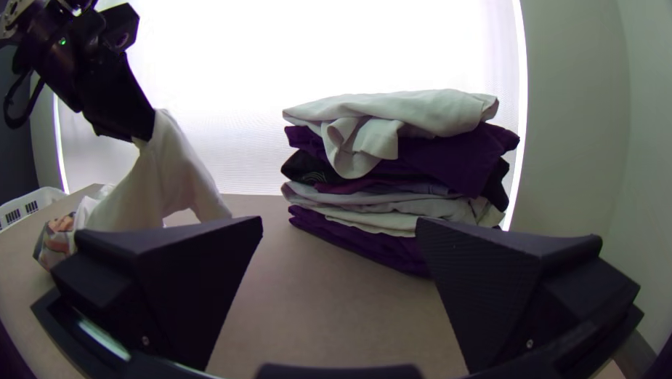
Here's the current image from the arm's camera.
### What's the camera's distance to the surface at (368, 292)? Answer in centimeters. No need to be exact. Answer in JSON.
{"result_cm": 28}

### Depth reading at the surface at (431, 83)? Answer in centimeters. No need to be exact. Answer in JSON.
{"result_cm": 58}

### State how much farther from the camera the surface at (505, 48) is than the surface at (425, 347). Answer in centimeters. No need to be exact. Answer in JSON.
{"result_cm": 34}

